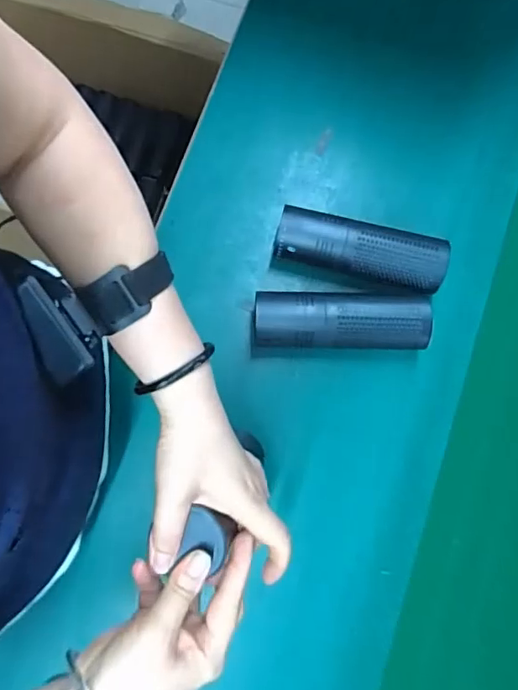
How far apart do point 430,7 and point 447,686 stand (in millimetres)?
891

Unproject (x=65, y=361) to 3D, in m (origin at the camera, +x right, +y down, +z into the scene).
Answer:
(-0.124, 0.008, 0.336)

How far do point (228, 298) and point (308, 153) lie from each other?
0.608 feet

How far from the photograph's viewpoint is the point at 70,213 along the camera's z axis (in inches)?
11.97

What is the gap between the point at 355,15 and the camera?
60.4cm

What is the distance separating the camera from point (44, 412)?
1.118ft

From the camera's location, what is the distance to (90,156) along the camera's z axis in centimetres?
30.4

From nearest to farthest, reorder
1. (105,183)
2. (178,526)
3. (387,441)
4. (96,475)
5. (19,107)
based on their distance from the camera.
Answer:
1. (19,107)
2. (105,183)
3. (178,526)
4. (96,475)
5. (387,441)

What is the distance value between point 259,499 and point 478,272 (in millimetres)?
349

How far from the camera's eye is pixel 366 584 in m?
0.55

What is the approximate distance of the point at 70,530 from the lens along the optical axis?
1.353ft

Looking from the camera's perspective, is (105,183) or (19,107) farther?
(105,183)

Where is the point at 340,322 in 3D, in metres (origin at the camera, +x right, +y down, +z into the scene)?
(0.074, -0.026, 0.508)

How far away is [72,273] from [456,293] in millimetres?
407

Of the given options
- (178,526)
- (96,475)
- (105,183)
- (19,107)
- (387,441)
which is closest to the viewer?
(19,107)

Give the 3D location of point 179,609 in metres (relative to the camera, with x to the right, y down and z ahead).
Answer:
(-0.051, 0.160, 0.346)

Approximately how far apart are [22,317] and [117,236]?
81 millimetres

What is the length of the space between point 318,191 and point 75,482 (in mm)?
375

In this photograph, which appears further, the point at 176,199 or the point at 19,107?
the point at 176,199

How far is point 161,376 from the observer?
34.8 centimetres

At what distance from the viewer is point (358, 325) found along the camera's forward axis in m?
0.51

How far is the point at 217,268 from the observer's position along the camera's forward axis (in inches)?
21.98

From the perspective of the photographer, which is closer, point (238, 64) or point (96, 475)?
point (96, 475)
